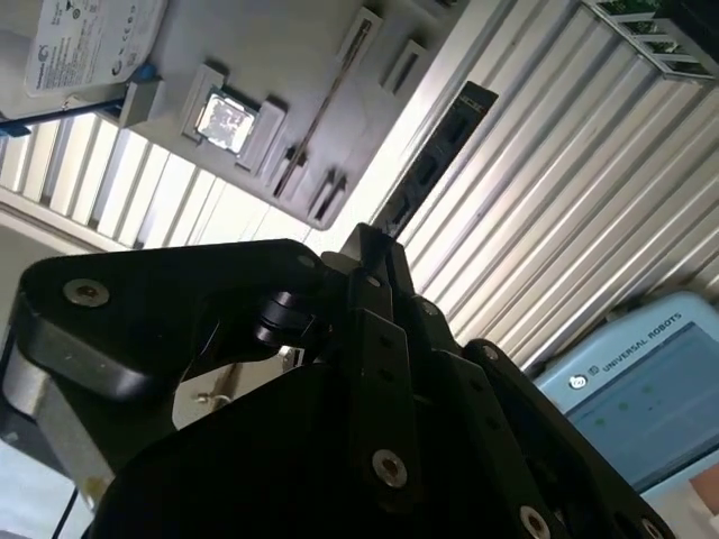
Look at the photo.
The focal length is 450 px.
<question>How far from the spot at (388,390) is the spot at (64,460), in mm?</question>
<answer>51mm</answer>
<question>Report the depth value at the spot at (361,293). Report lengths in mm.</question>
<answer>108mm</answer>
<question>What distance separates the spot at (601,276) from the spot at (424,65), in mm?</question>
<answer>246mm</answer>
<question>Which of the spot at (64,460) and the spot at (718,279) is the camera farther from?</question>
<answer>The spot at (718,279)</answer>
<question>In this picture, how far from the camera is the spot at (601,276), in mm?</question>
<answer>397mm</answer>
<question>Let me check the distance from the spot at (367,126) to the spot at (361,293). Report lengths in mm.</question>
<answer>246mm</answer>
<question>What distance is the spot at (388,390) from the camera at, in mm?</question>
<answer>78mm</answer>
